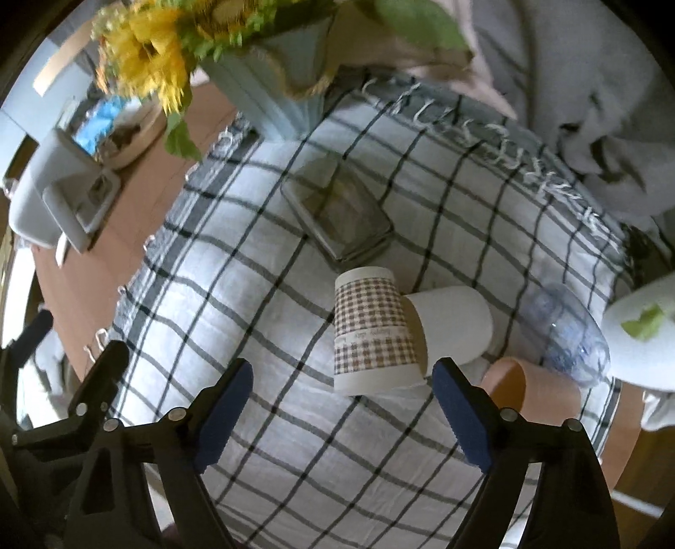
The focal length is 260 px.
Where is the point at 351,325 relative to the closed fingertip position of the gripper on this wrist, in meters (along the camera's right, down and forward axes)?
(0.006, -0.011, 0.052)

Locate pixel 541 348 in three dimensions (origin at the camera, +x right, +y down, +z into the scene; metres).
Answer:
(0.222, 0.065, 0.220)

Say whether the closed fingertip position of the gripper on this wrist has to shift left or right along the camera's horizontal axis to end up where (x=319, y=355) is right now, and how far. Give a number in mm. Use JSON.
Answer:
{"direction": "left", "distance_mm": 21}

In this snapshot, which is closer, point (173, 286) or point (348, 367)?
point (348, 367)

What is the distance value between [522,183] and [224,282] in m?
0.374

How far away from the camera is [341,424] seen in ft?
0.717

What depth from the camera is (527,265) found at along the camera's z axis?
23.5 centimetres

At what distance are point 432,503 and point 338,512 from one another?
0.331 ft

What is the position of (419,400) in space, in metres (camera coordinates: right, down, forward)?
(0.073, 0.103, 0.218)

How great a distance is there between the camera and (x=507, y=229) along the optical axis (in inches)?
9.63

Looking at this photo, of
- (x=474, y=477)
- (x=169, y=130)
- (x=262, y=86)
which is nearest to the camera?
(x=169, y=130)

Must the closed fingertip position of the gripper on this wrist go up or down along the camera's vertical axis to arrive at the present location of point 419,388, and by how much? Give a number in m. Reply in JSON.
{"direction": "down", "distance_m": 0.055}

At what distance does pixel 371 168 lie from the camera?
0.869ft

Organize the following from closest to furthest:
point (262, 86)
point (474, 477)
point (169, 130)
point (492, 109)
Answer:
point (169, 130) → point (262, 86) → point (474, 477) → point (492, 109)

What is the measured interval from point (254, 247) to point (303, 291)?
0.071 m

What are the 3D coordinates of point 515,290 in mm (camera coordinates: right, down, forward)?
(186, 1, 231)

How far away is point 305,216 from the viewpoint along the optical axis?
20.6cm

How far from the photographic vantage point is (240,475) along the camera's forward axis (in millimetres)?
209

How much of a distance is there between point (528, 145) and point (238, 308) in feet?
1.276

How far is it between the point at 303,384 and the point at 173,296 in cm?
17.4

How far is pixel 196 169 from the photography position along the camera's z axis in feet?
0.922

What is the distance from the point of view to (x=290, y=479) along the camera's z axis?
208 mm

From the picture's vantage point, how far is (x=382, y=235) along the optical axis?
0.199 metres

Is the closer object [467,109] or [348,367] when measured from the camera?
[348,367]

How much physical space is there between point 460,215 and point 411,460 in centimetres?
25.6

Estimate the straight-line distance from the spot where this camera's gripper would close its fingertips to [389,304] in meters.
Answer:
0.069
